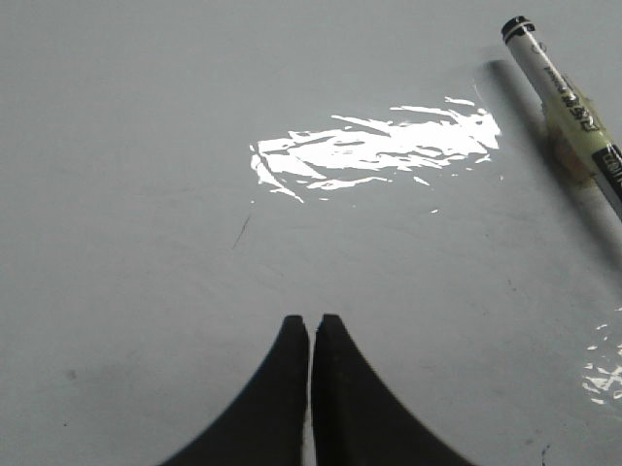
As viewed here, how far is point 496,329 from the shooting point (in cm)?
19.7

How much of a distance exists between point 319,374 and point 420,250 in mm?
122

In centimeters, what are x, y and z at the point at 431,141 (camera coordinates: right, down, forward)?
(5.7, -3.5, 23.1)

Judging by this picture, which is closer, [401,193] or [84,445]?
[84,445]

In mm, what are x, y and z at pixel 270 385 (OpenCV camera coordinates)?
(-7, 29, 81)

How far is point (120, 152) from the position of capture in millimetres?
210

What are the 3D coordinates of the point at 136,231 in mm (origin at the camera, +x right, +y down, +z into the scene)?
(-72, 7, 199)

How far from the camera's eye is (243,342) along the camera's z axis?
0.187 meters

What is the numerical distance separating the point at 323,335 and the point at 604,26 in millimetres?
260

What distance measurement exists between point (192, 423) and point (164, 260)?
0.063m

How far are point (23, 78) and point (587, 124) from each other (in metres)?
0.252

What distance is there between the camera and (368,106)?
0.232 meters

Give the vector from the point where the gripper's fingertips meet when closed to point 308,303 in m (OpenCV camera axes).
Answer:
(-0.001, 0.003, 0.078)

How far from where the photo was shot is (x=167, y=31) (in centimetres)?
23.3

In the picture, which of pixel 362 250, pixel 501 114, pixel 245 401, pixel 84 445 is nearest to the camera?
pixel 245 401

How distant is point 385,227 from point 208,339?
0.087m

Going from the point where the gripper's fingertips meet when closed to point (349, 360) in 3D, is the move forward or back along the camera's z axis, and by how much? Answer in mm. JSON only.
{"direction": "back", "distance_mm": 26}

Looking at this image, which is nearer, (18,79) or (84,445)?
(84,445)

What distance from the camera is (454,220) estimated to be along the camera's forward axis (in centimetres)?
21.5

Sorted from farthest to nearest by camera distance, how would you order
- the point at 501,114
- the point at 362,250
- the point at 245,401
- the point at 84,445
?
the point at 501,114
the point at 362,250
the point at 84,445
the point at 245,401

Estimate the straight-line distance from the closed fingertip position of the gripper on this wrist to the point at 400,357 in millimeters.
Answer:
85

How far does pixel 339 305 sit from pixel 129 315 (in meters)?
0.082

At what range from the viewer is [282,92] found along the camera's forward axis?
9.00 inches

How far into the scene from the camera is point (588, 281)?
0.681ft

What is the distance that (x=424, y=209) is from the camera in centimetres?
21.7

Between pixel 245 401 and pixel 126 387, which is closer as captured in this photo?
pixel 245 401

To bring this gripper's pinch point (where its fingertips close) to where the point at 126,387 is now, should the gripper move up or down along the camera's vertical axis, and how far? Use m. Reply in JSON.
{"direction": "down", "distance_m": 0.031}
